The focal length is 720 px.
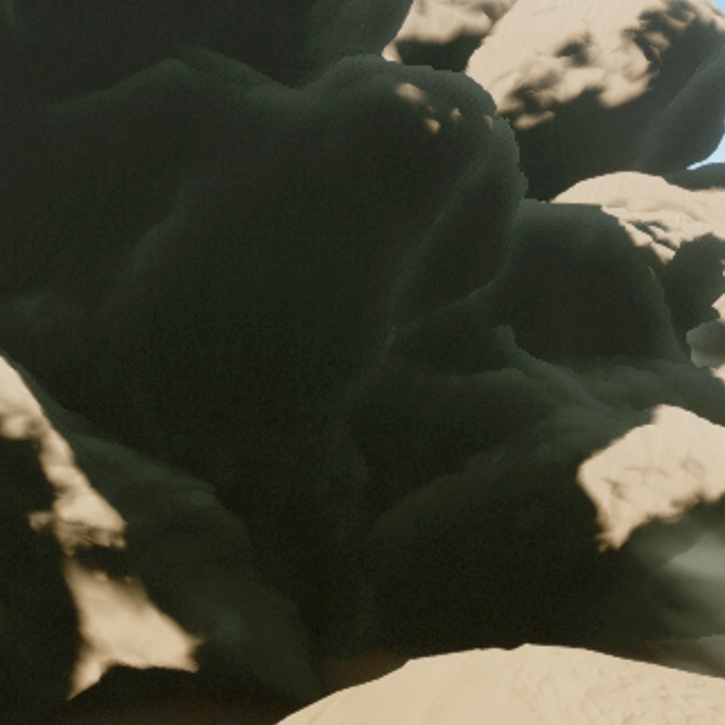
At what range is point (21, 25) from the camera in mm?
41862

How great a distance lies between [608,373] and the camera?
4505 centimetres

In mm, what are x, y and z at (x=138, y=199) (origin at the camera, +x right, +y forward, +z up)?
(-11990, 38192, 8492)

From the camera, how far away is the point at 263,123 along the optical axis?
36.9 meters

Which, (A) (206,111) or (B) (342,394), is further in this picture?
(A) (206,111)

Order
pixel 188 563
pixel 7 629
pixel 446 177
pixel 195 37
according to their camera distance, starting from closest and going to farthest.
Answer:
pixel 7 629, pixel 188 563, pixel 446 177, pixel 195 37

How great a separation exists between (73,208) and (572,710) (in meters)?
36.2

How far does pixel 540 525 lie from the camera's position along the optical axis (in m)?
28.3

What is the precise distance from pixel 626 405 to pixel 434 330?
10.8 metres

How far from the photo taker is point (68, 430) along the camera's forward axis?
28.0 meters

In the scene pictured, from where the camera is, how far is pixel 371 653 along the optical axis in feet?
92.4

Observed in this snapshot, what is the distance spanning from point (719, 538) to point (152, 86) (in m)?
34.2

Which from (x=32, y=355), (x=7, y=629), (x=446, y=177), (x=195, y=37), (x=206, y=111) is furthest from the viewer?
(x=195, y=37)

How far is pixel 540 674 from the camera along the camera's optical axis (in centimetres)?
975

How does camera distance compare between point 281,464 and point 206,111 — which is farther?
point 206,111

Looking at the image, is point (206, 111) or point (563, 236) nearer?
point (206, 111)

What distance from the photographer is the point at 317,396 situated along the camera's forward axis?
34.2 metres

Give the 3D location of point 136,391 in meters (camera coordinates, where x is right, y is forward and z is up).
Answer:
(-10.37, 31.97, -1.41)

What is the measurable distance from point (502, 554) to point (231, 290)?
52.6 ft

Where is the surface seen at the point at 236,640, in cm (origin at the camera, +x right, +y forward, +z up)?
(-444, 2408, -977)

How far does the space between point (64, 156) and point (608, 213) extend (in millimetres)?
37681

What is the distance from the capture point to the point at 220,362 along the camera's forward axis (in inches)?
1324

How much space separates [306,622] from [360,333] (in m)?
13.2
